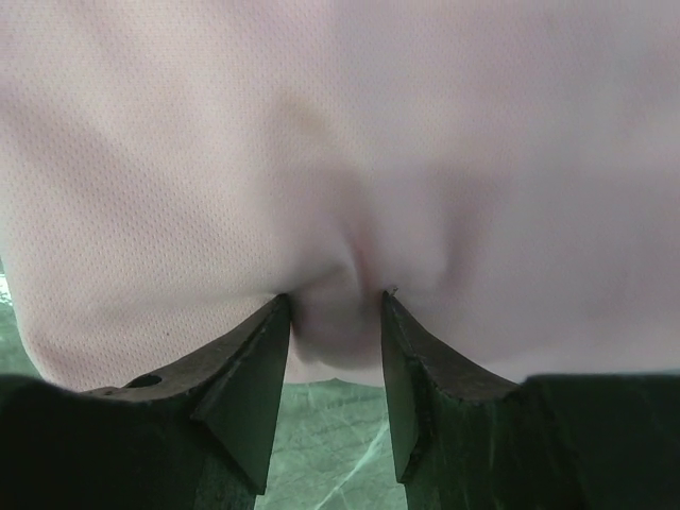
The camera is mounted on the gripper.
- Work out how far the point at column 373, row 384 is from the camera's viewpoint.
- Approx. 17.0 cm.
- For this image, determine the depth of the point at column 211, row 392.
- Approx. 7.0 cm.
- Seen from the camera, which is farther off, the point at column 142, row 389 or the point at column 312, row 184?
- The point at column 312, row 184.
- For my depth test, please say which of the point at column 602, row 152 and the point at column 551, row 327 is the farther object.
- The point at column 551, row 327.
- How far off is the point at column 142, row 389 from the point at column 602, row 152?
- Approx. 15.1 cm.
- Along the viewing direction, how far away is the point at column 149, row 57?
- Approx. 11.2 cm.
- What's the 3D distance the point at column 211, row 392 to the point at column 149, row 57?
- Approx. 9.3 cm.
